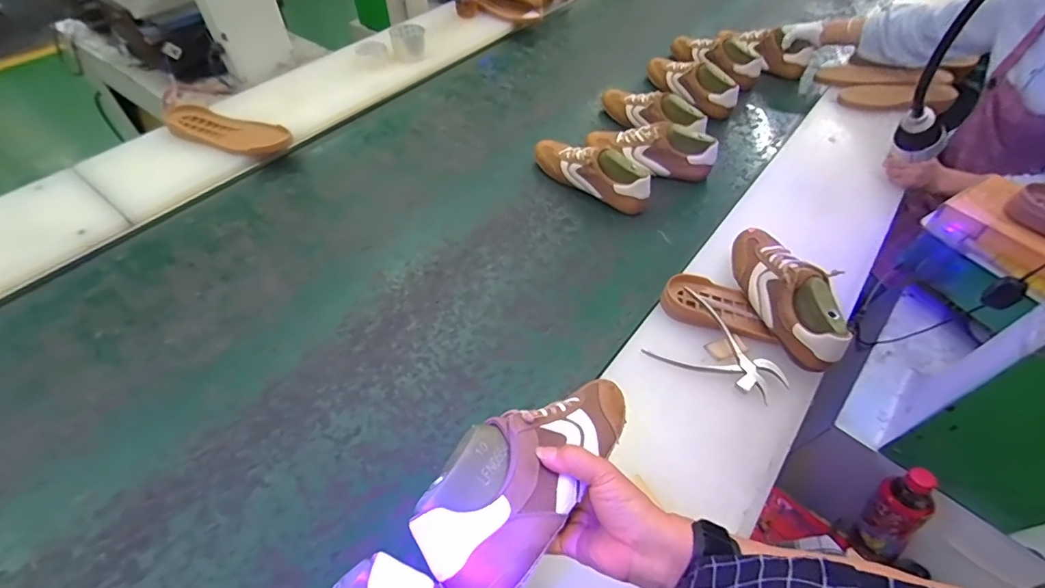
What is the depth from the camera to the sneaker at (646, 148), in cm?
103.9
